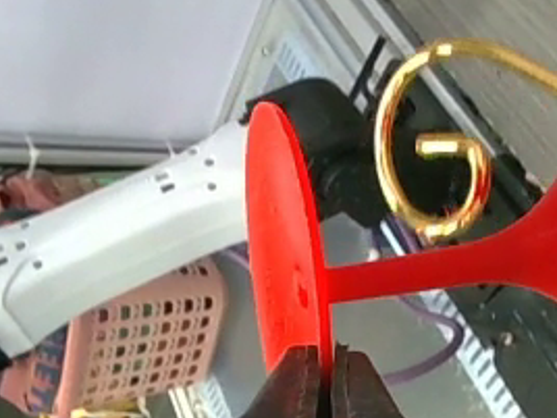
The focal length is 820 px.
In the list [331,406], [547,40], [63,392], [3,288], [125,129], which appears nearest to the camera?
[331,406]

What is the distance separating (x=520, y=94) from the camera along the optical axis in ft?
1.747

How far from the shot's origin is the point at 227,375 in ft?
2.935

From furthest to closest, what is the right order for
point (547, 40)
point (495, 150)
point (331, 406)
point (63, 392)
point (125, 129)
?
1. point (125, 129)
2. point (63, 392)
3. point (495, 150)
4. point (547, 40)
5. point (331, 406)

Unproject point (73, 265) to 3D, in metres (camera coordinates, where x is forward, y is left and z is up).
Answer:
(0.470, 0.115, -0.032)

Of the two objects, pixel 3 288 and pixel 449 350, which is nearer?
pixel 3 288

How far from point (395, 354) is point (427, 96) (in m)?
0.204

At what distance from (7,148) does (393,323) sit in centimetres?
41.6

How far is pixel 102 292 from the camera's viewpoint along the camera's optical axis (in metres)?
0.485

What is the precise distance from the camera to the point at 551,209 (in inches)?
6.72

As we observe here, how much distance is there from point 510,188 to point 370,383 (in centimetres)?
44.2

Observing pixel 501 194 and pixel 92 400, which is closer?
pixel 501 194

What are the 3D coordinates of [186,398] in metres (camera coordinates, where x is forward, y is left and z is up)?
(0.978, 0.110, -0.227)

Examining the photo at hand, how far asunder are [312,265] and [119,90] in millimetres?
733

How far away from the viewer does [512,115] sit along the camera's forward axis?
1.765 ft

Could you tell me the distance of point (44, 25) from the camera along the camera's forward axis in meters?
0.761

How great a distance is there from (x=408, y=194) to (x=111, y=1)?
37.7cm

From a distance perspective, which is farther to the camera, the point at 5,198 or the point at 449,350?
the point at 5,198

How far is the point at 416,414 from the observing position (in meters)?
0.620

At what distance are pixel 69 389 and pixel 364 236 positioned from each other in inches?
13.87

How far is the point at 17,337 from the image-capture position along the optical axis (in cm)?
47.3

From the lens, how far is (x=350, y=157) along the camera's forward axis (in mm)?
494

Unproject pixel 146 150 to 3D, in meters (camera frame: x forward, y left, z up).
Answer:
(0.885, 0.139, 0.061)
